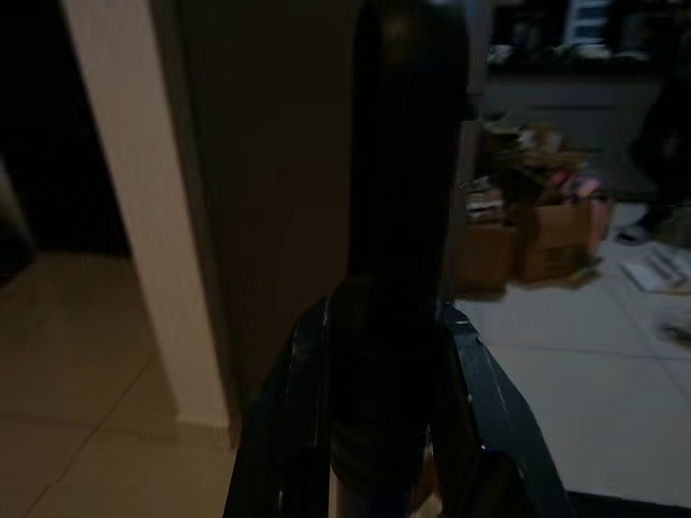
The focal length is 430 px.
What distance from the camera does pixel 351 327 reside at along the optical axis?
0.264ft

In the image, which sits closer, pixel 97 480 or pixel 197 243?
pixel 197 243

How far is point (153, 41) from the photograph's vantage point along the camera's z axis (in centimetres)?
57.7

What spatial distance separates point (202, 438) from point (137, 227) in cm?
49.7

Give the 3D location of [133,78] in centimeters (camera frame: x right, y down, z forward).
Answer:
(-30.5, -25.9, 60.0)

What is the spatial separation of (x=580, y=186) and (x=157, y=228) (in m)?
1.278

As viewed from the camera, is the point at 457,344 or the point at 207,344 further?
the point at 207,344

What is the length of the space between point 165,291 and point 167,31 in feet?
1.432

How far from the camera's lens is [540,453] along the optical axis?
64 mm

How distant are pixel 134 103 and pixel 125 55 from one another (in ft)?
0.207

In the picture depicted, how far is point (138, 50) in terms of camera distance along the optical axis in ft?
1.909

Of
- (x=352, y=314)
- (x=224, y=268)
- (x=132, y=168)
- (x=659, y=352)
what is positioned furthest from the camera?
(x=659, y=352)

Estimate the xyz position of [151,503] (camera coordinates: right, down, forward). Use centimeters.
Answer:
(-40.3, 49.7, 86.6)

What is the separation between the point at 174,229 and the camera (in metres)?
0.718

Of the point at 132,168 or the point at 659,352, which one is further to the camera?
the point at 659,352

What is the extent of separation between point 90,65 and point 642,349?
1.422m

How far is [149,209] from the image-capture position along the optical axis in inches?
27.71

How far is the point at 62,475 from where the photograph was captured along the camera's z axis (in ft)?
3.061

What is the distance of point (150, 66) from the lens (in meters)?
0.590

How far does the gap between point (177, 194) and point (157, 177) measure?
0.131 ft

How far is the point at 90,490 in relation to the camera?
898mm

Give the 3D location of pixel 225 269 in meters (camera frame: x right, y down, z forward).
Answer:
(-0.235, 0.017, 0.818)

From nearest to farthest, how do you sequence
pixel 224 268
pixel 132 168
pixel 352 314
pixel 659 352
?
1. pixel 352 314
2. pixel 132 168
3. pixel 224 268
4. pixel 659 352
